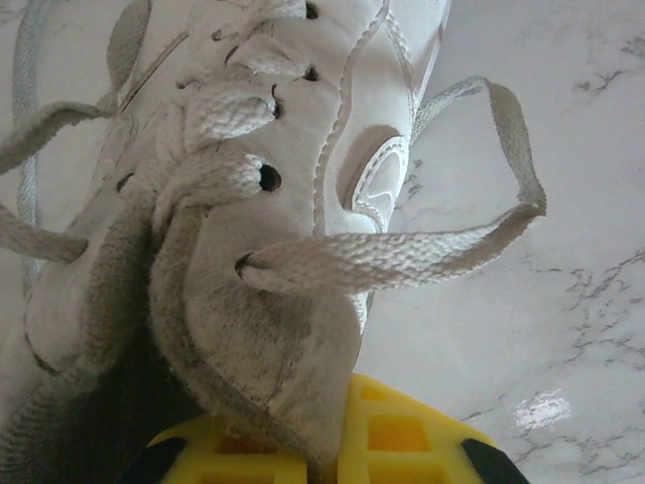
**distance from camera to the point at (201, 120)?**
approx. 0.067 m

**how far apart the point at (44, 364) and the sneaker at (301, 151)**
approx. 0.055 m

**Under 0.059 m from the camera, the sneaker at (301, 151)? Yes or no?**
no

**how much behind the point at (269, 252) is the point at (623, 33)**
approx. 0.082 m

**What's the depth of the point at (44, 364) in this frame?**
approx. 0.061 m

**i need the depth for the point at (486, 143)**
approx. 0.156 m

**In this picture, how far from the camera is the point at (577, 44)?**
approx. 0.147 m

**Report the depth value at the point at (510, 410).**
approx. 0.167 m

